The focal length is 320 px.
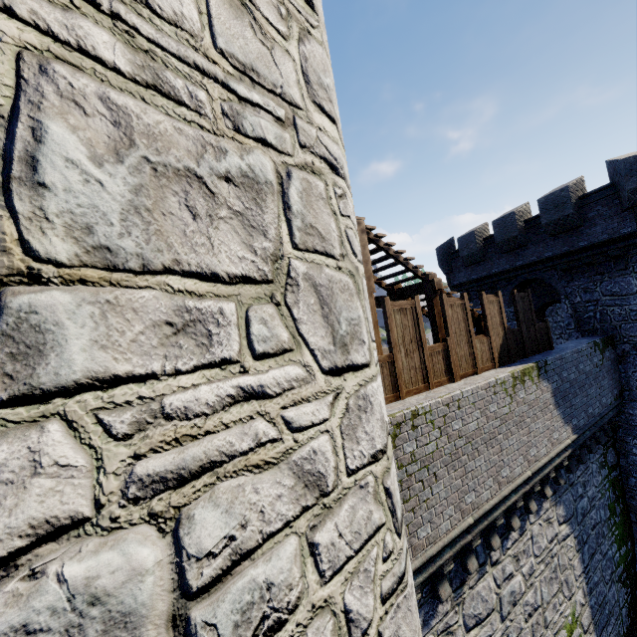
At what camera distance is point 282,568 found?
59.5 inches

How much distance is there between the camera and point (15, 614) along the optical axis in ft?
2.81

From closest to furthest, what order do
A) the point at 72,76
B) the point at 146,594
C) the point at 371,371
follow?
the point at 146,594
the point at 72,76
the point at 371,371

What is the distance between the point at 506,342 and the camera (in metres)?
9.58

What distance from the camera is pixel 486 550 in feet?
24.3

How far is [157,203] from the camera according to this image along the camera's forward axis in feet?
4.38

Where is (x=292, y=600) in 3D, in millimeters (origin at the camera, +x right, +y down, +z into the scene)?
(-126, 1351, 1524)

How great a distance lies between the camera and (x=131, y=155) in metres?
1.29

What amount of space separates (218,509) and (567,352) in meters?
12.6

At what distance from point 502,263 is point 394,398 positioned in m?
14.4

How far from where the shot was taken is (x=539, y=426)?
8.69 meters

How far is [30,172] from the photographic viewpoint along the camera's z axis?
1030 mm

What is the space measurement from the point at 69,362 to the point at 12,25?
1.13 metres

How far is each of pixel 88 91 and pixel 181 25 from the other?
2.37 feet

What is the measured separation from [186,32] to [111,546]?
2.24m

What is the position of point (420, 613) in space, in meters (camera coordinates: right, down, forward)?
(1.94, 5.60, 6.04)

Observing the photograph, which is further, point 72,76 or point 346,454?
point 346,454

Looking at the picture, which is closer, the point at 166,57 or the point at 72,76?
the point at 72,76

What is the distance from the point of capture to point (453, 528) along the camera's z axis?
20.2ft

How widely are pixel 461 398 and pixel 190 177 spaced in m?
6.97

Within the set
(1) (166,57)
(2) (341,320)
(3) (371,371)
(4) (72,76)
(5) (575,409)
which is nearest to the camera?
(4) (72,76)

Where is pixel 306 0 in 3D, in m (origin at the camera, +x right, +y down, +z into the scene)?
(-0.10, -2.50, 2.50)

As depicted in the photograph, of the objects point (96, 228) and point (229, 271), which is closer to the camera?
point (96, 228)
